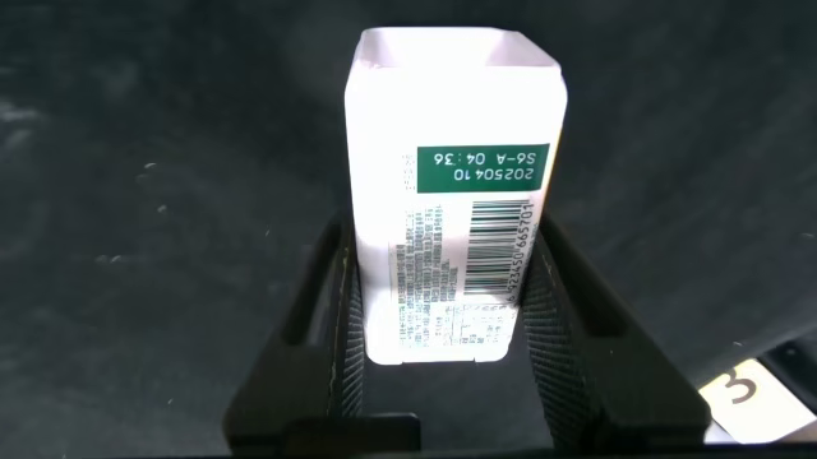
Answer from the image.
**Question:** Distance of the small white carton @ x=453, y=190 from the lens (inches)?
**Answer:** 3.4 in from the camera.

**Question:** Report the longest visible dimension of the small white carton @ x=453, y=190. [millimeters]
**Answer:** 87 mm, roughly.

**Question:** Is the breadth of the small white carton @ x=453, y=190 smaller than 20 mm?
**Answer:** No.

